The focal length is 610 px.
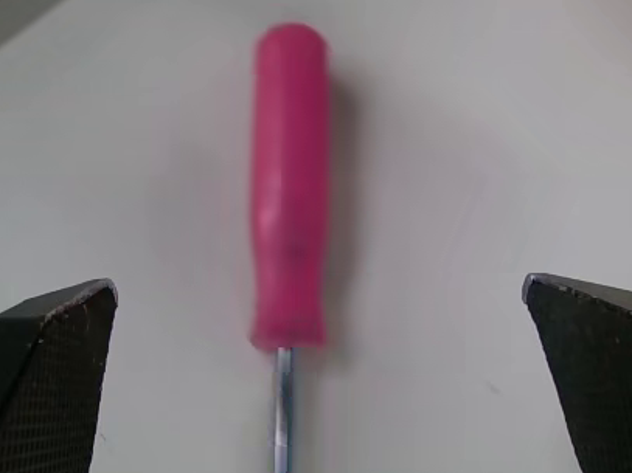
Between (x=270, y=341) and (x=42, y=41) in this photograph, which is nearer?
(x=270, y=341)

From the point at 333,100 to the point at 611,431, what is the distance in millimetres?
119

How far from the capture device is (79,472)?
0.258 ft

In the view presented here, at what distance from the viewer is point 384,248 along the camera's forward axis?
0.16 meters

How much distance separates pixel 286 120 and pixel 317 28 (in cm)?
4.6

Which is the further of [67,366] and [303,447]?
[303,447]

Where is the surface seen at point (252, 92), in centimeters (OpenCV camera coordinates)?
(-1.8, -4.1, 17.3)

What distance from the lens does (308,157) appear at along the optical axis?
151 millimetres

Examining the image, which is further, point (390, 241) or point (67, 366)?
point (390, 241)

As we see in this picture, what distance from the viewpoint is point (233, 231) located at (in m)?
0.16

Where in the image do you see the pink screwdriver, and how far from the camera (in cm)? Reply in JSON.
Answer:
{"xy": [291, 186], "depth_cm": 14.7}

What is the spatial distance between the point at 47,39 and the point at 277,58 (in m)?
0.07

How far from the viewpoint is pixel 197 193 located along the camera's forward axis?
16.0 cm

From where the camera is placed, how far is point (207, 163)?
164 mm

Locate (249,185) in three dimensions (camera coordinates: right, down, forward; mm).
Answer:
(-18, -14, 163)

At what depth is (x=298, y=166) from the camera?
0.489 feet

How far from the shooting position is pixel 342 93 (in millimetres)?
176
